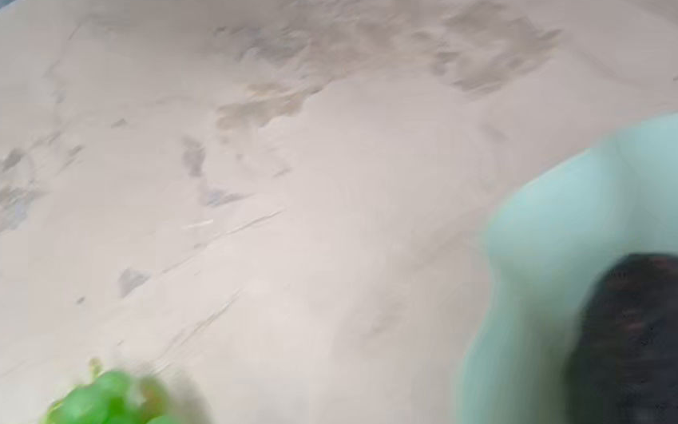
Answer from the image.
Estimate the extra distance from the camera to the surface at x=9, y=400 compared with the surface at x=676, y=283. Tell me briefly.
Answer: 64 millimetres more distance.
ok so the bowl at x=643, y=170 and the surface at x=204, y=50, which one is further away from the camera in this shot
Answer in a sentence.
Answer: The surface at x=204, y=50 is the more distant one.
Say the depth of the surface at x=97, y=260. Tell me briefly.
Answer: About 293 millimetres from the camera.
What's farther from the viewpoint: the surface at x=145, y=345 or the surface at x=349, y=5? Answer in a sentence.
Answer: The surface at x=349, y=5, it's more distant.
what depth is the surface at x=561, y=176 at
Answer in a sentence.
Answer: It's roughly 238 millimetres from the lens.
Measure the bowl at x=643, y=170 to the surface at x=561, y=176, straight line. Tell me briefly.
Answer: ~35 millimetres
